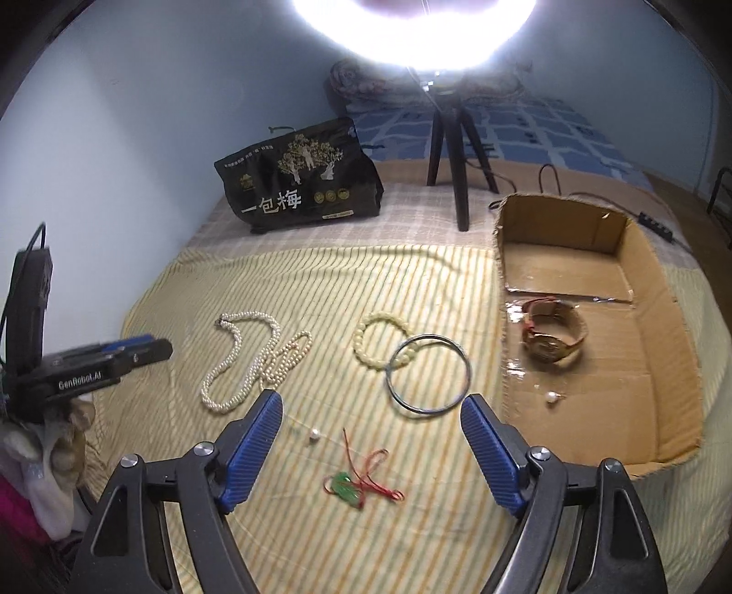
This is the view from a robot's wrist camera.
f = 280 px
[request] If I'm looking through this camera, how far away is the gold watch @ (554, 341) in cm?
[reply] 18.2
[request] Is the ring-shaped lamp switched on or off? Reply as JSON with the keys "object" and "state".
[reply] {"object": "ring-shaped lamp", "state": "on"}
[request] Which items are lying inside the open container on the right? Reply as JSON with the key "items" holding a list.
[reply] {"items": ["watch", "small pearl piece"]}
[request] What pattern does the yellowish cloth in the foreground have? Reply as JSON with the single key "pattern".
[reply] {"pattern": "striped"}
